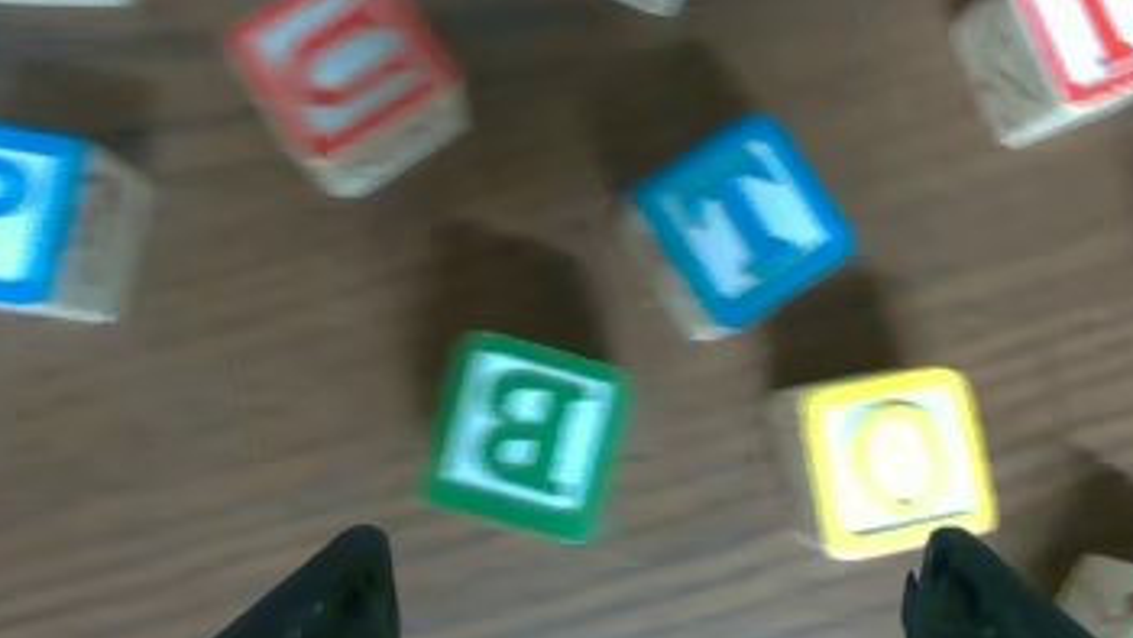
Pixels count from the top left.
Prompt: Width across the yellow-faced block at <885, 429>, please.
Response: Roughly 1.3 inches.

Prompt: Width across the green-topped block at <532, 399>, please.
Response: Roughly 1.2 inches.

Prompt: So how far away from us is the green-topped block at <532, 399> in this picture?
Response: Roughly 6.9 inches.

